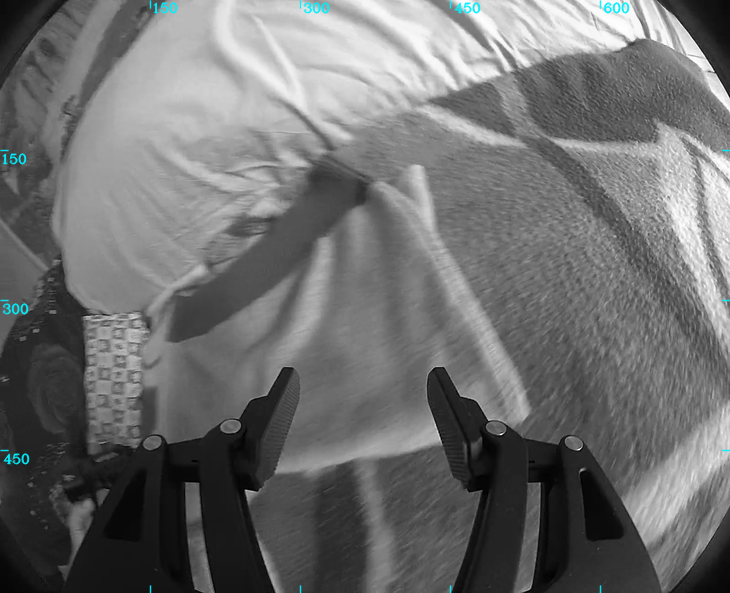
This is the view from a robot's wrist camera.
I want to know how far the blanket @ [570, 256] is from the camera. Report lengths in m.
0.147m
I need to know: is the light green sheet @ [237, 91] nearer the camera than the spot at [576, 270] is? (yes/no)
no
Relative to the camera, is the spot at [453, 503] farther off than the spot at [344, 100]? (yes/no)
no
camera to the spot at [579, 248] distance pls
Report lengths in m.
0.144m
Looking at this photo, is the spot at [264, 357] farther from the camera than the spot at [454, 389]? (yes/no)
yes
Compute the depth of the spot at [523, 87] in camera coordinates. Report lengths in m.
0.194m
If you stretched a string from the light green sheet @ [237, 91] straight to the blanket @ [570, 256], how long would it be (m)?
0.347m
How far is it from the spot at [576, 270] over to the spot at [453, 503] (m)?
0.166m
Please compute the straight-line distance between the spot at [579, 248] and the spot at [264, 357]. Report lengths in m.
0.267m
